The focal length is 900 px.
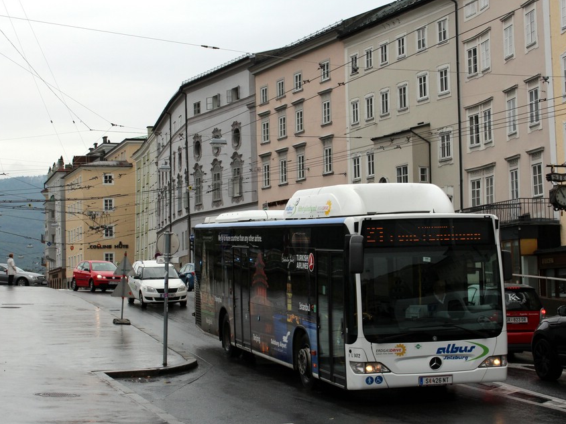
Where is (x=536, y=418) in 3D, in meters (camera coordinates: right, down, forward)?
(3.40, 2.77, 12.09)

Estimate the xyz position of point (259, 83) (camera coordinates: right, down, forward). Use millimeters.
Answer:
(-1721, -9575, 67024)

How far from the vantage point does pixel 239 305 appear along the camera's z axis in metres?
19.4

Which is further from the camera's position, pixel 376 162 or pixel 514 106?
pixel 376 162

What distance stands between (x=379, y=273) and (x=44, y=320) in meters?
17.0

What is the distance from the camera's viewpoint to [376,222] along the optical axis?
13.5 meters

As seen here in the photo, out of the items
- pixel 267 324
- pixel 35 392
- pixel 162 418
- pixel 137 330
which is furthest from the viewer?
pixel 137 330

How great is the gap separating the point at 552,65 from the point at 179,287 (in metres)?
17.7

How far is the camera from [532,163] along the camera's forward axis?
127ft

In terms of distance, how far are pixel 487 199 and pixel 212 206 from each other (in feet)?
116

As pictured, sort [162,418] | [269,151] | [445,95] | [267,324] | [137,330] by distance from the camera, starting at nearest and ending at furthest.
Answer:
1. [162,418]
2. [267,324]
3. [137,330]
4. [445,95]
5. [269,151]

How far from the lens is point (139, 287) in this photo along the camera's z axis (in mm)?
36502

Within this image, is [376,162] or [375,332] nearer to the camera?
[375,332]

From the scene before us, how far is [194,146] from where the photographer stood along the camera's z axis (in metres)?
78.3

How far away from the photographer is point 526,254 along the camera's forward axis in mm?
37481

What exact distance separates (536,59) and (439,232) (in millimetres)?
26816

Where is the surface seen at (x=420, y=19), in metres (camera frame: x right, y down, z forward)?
(7.30, -10.24, 47.95)

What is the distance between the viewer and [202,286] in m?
22.7

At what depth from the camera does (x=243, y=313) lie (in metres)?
19.2

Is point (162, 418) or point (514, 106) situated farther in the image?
point (514, 106)

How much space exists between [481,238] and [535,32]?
1060 inches

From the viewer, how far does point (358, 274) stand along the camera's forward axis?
13.2m

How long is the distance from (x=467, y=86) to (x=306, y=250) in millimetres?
31121
